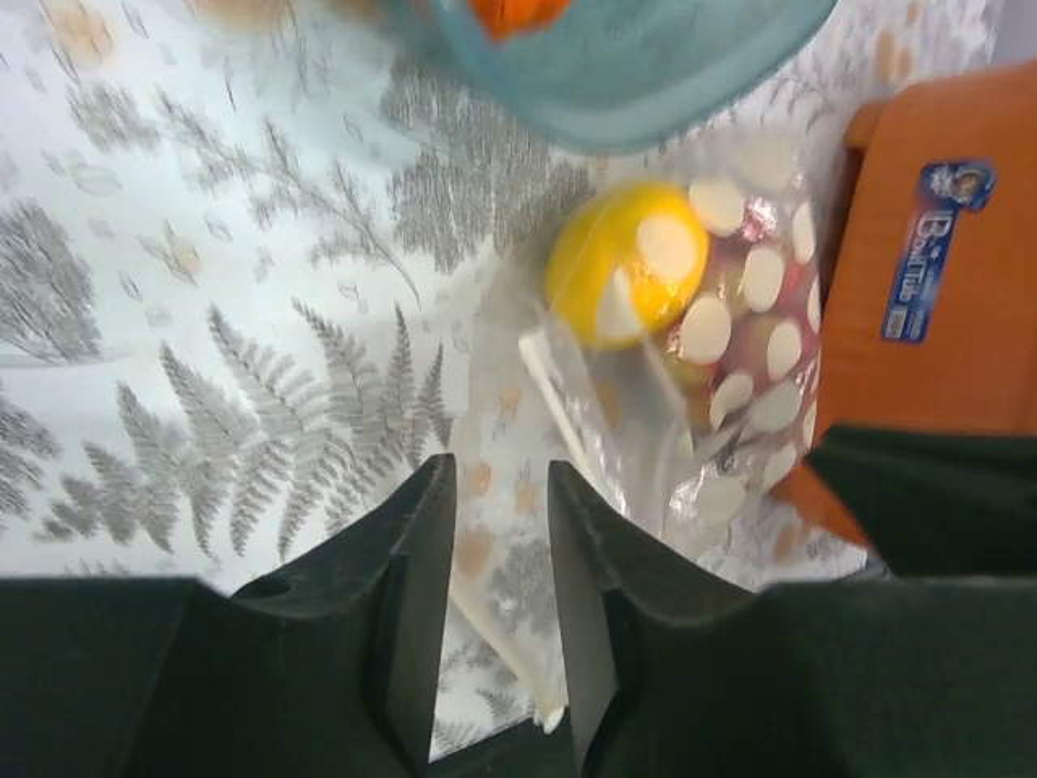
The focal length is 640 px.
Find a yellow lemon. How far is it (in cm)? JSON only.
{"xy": [627, 258], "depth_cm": 25.6}
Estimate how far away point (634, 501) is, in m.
0.321
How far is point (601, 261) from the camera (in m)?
0.258
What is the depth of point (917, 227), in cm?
41.8
